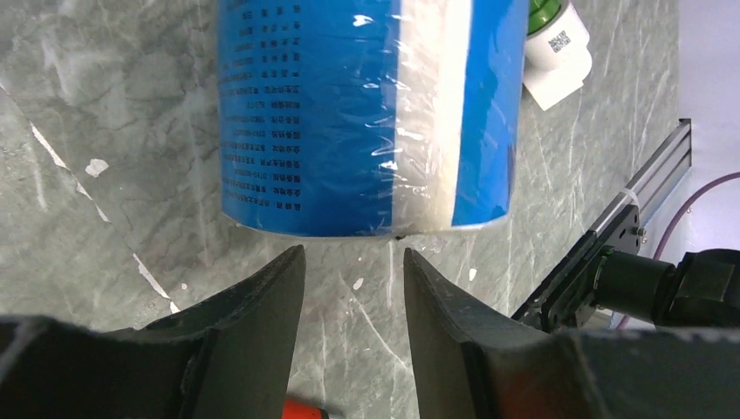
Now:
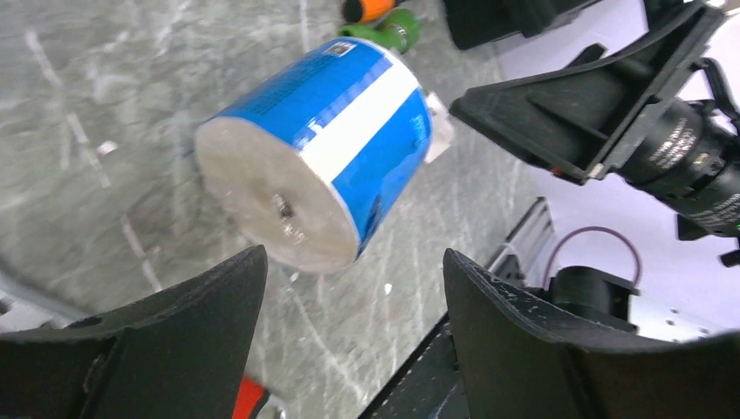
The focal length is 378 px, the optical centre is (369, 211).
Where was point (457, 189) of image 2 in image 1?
[576, 131]
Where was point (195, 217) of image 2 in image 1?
[227, 238]
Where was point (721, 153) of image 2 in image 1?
out of view
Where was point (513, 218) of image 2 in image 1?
[642, 156]
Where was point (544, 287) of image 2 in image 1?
[663, 236]
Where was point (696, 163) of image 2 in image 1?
out of view
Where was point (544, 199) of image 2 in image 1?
[688, 121]
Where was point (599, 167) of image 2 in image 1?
out of view
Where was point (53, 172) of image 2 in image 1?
[29, 216]
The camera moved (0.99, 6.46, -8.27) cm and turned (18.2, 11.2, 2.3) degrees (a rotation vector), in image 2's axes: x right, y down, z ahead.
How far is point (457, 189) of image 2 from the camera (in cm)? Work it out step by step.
In image 1: (576, 131)
Lens distortion: small
Corrected for the turn = (576, 131) rotated by (-18.2, -11.2, -2.3) degrees = (485, 248)
Shift in y = 248 − 189 = 59 px
Pixels from centre = 248 − 211 = 37 px
Depth = (focal length × move down − pixels from centre × move ahead) ÷ shift = (378 × 6.46 − 37 × (-8.27)) ÷ 59 = (2441.88 − (-305.99)) ÷ 59 = 2747.87 ÷ 59 = 46.6 cm
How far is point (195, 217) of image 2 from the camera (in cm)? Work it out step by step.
In image 1: (227, 238)
Lens distortion: small
Corrected for the turn = (227, 238) rotated by (-18.2, -11.2, -2.3) degrees = (121, 385)
Shift in y = 385 − 217 = 168 px
Pixels from centre = 385 − 211 = 174 px
Depth = (focal length × move down − pixels from centre × move ahead) ÷ shift = (378 × 6.46 − 174 × (-8.27)) ÷ 168 = (2441.88 − (-1438.98)) ÷ 168 = 3880.86 ÷ 168 = 23.1 cm
